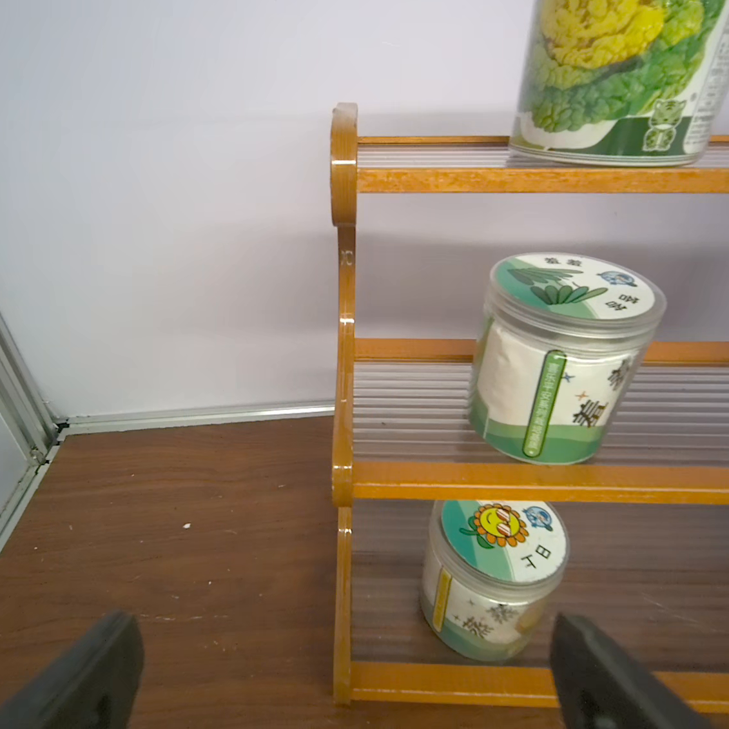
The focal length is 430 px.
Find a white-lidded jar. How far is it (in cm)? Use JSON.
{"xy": [572, 311], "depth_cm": 20.3}
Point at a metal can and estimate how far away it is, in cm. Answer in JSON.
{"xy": [641, 24], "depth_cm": 15.7}
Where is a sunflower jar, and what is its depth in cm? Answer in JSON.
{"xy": [499, 550], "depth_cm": 26.0}
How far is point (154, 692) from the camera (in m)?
0.30
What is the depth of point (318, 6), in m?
0.34
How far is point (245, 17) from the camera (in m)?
0.34
